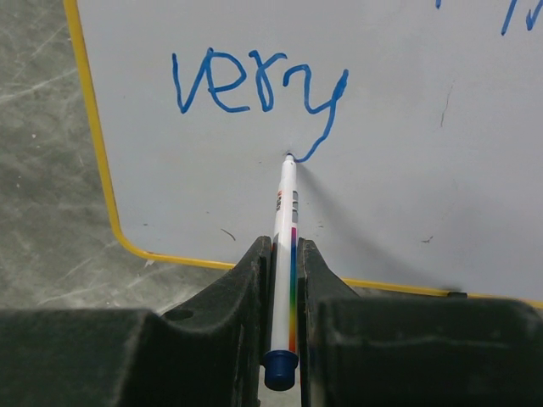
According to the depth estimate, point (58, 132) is 12.9 inches from the camera.
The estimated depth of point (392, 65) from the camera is 7.0 inches.
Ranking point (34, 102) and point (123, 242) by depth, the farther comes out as point (34, 102).
